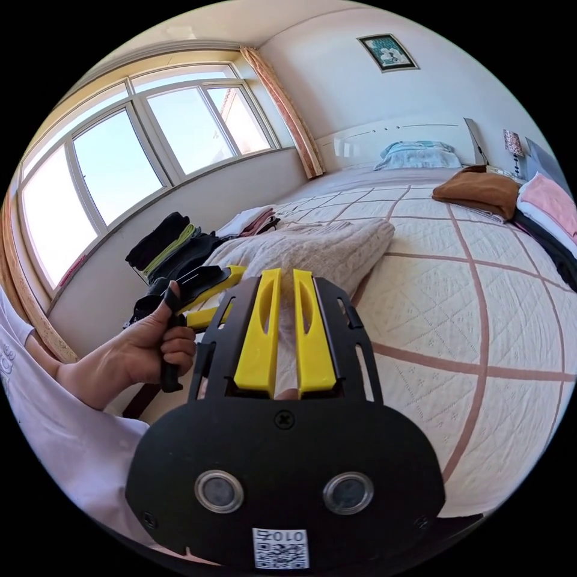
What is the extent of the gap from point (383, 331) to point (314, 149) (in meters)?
2.417

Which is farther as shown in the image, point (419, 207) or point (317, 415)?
point (419, 207)

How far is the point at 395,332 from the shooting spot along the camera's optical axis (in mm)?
188

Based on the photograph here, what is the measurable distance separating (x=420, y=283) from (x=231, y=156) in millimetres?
2068

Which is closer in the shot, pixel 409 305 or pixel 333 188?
pixel 409 305

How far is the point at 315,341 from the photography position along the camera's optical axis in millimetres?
75

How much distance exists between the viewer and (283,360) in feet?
0.707

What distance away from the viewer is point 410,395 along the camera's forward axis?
131 mm

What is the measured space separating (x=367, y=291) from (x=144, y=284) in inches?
57.12

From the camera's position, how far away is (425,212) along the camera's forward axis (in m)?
0.376

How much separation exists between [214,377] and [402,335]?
214 millimetres

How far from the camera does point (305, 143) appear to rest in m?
1.541

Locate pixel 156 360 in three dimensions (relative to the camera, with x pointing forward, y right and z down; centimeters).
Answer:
(16.6, -17.0, 8.6)

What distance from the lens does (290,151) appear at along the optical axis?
1662mm

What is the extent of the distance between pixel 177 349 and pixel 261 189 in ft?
5.741

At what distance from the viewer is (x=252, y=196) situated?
4.782ft

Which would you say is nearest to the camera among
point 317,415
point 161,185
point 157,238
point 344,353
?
point 317,415

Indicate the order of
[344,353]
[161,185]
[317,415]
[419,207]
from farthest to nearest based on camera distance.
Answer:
[161,185] > [419,207] > [344,353] > [317,415]

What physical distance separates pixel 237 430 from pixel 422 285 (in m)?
0.290

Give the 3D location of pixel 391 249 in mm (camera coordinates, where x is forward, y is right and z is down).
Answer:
(312, 219, -95)

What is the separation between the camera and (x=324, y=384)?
0.060 metres

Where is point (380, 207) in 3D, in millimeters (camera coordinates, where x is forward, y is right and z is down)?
(513, 336, -315)

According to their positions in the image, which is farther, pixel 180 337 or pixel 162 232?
pixel 162 232
